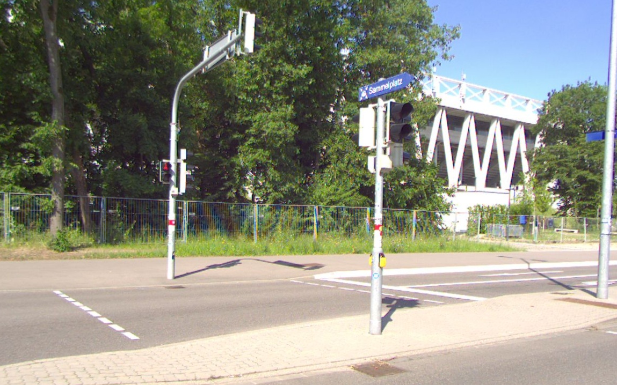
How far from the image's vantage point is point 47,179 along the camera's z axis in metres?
21.8

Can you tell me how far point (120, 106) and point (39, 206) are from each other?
5.58 meters

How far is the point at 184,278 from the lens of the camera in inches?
551

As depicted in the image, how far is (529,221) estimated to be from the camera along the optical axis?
156 feet

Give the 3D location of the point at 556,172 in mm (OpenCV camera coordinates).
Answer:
(30088, -2158, 67702)

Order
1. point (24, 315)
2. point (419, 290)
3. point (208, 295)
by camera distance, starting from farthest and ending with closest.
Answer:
point (419, 290) → point (208, 295) → point (24, 315)

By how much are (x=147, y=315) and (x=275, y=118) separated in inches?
700

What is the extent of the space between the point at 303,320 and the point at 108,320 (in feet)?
9.74

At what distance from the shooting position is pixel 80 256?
1633 centimetres

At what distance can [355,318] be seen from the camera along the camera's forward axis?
820 cm

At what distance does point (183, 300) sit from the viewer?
9852mm

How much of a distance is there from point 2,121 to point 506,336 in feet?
67.1

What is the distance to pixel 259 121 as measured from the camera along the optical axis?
85.4 ft

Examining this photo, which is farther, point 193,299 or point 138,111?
point 138,111

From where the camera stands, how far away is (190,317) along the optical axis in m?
8.42

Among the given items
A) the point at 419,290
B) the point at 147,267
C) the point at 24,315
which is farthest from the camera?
the point at 147,267

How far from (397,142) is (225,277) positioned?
8.23 meters

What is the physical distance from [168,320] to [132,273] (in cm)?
680

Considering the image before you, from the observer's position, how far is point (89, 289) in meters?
11.2

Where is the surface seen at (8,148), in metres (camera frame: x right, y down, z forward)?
(-12.10, -1.72, 20.58)

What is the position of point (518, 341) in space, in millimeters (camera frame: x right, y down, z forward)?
(2796, 1921, 7213)

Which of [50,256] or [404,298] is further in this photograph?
[50,256]

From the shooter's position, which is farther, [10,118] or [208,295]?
[10,118]
